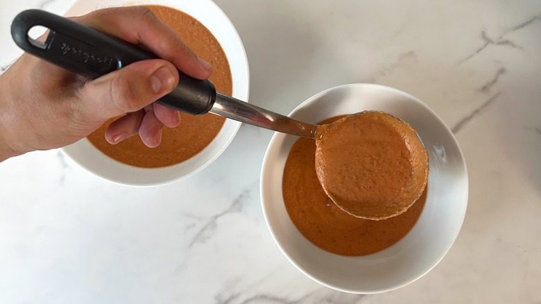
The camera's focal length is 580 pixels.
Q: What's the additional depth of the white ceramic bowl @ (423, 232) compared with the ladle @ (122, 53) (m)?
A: ~0.138 meters.
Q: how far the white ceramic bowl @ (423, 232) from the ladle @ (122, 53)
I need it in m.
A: ~0.302 meters.
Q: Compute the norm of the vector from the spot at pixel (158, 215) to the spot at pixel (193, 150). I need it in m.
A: ~0.070 meters.
